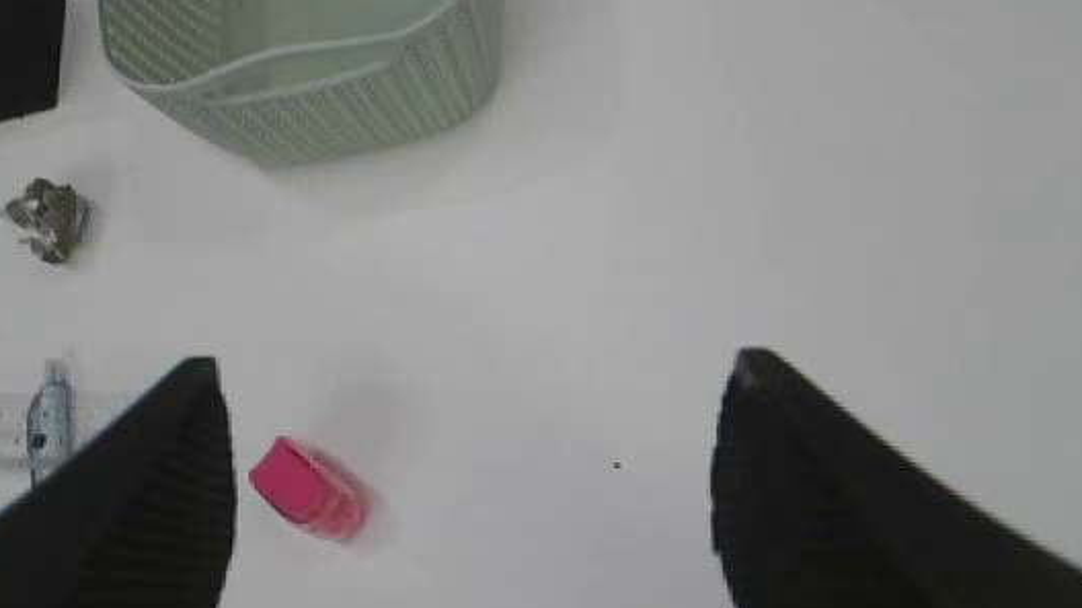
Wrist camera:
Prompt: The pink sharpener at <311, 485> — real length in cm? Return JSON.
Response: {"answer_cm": 4.3}

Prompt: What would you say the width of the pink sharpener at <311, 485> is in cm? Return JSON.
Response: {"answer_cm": 2.5}

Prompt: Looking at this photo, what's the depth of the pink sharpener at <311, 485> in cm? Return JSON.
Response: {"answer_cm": 34.0}

